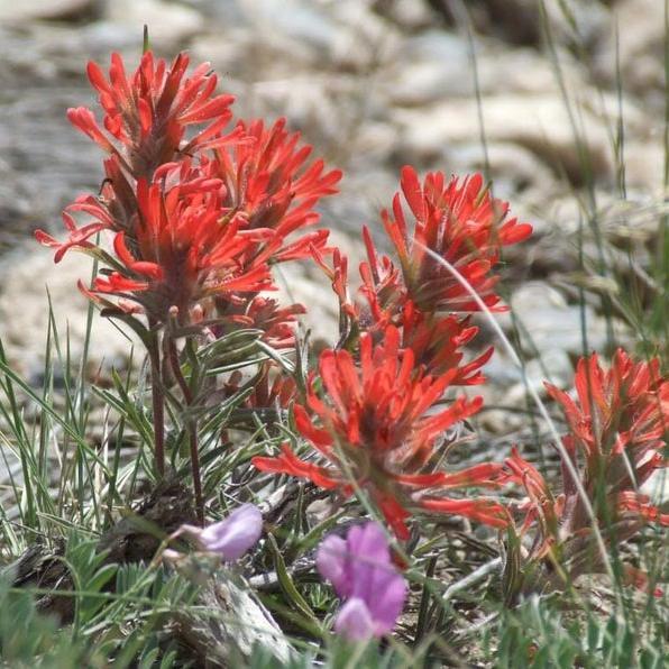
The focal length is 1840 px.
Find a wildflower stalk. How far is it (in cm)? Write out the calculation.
Position in the image: (547, 420)
Endpoints: (419, 241), (621, 605)
Size in the image = √((621 - 419)² + (605 - 241)²) = 416 px
True size ≈ 11.0 cm
Depth = focal length × true size / size in the image = 1840 × 11.0 / 416 = 48.7 cm
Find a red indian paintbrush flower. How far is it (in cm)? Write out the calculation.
Position in the image: (385, 433)
Endpoints: (313, 382), (504, 523)
Size in the image = √((504 - 313)² + (523 - 382)²) = 237 px
True size ≈ 6.1 cm
Depth = focal length × true size / size in the image = 1840 × 6.1 / 237 = 47.4 cm
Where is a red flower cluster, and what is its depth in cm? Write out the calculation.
Position in the image: (405, 359)
Endpoints: (375, 501), (452, 181)
Size in the image = √((452 - 375)² + (501 - 181)²) = 329 px
True size ≈ 8.7 cm
Depth = focal length × true size / size in the image = 1840 × 8.7 / 329 = 48.7 cm
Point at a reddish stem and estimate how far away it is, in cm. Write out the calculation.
Position in the image: (157, 408)
Endpoints: (154, 336), (161, 477)
Size in the image = √((161 - 154)² + (477 - 336)²) = 141 px
True size ≈ 4.0 cm
Depth = focal length × true size / size in the image = 1840 × 4.0 / 141 = 52.2 cm
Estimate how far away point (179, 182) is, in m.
0.516
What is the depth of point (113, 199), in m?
0.512
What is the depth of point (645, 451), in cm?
52.7
